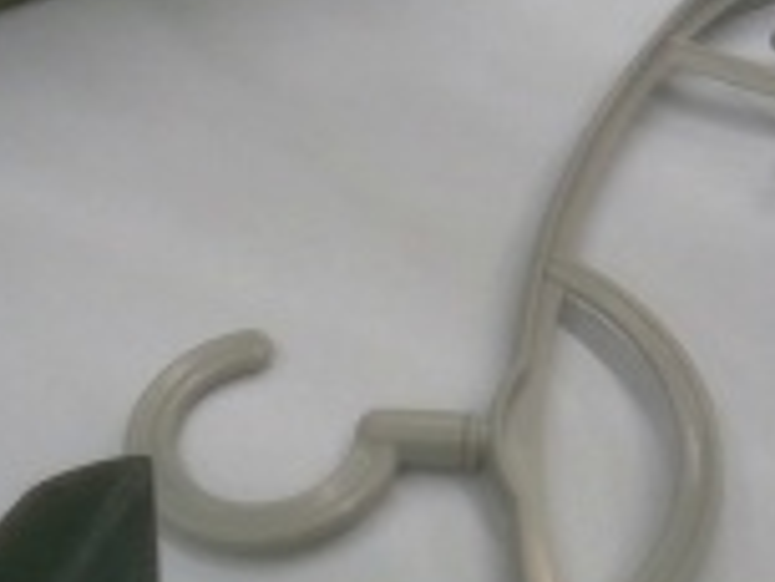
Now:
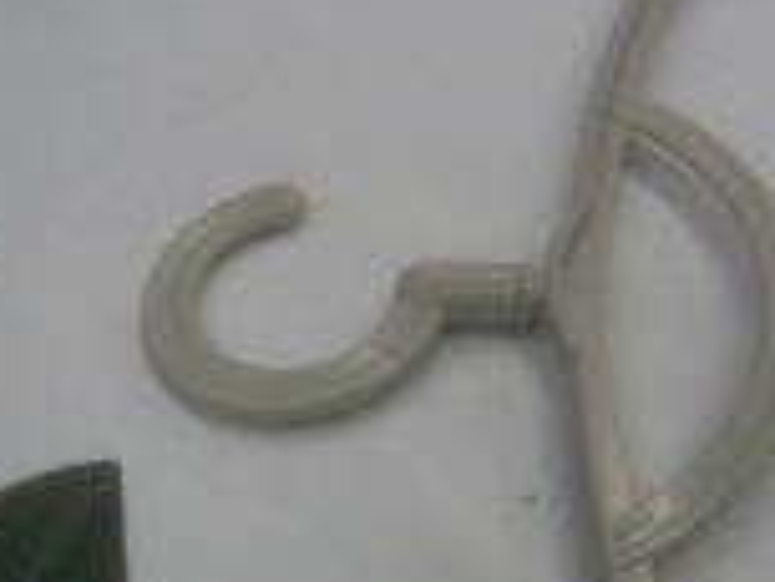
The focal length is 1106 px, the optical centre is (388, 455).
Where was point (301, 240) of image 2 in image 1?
[270, 383]
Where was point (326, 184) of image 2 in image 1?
[293, 332]
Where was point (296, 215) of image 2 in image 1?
[266, 359]
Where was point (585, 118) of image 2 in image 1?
[525, 278]
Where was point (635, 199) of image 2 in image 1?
[570, 354]
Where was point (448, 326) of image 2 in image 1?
[402, 467]
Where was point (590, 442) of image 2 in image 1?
[527, 576]
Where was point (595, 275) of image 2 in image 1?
[533, 423]
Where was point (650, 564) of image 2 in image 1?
out of view
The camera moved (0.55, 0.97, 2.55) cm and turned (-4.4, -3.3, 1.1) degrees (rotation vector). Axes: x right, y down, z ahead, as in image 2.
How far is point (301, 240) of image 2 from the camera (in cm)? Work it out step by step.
Match in image 1: (270, 383)
Lens distortion: small
With the camera's turn undone = (270, 383) rotated by (4.4, 3.3, -1.1) degrees = (331, 299)
Parallax in y = 299 - 240 = 59 px
Pixels from centre = 299 - 455 = -156 px
Depth = (focal length × move down - pixels from centre × move ahead) / parallax = (1106 × 0.97 - (-156) × 2.55) / 59 = (1072.82 - (-397.8)) / 59 = 1470.62 / 59 = 24.9 cm
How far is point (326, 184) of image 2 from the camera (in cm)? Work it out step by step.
Match in image 1: (293, 332)
Lens distortion: small
With the camera's turn undone = (293, 332) rotated by (4.4, 3.3, -1.1) degrees = (353, 247)
Parallax in y = 247 - 184 = 63 px
Pixels from centre = 247 - 455 = -208 px
Depth = (focal length × move down - pixels from centre × move ahead) / parallax = (1106 × 0.97 - (-208) × 2.55) / 63 = (1072.82 - (-530.4)) / 63 = 1603.22 / 63 = 25.4 cm
